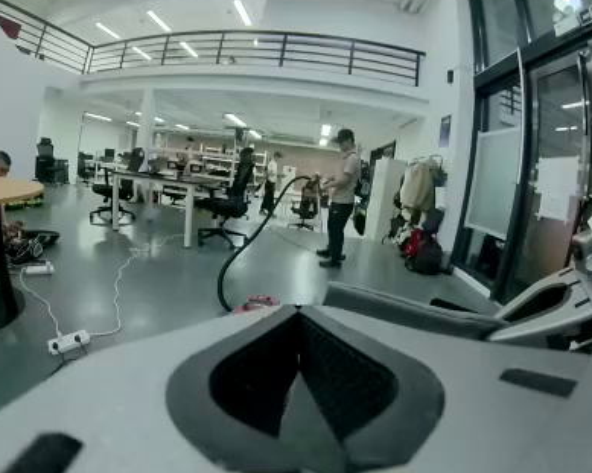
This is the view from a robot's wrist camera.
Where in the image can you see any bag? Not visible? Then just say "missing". 423,254
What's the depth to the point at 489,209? Looking through the camera, the point at 489,209 is about 7.8 ft away.
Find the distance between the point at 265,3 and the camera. The point at 265,3 has a depth from the camera of 10.6 ft.
